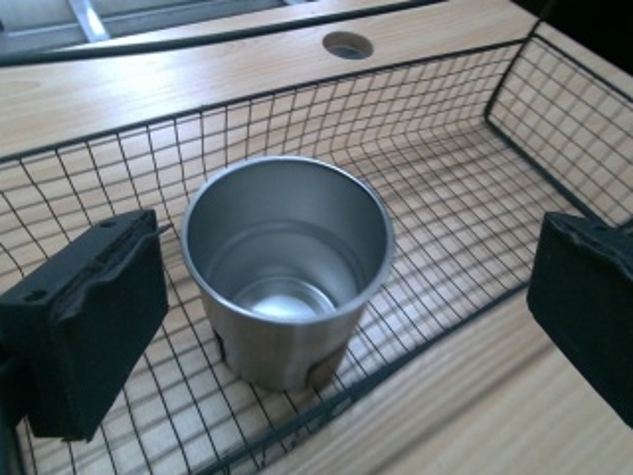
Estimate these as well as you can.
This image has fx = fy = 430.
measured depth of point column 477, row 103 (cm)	36.7
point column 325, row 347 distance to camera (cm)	16.3
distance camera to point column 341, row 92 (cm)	35.7
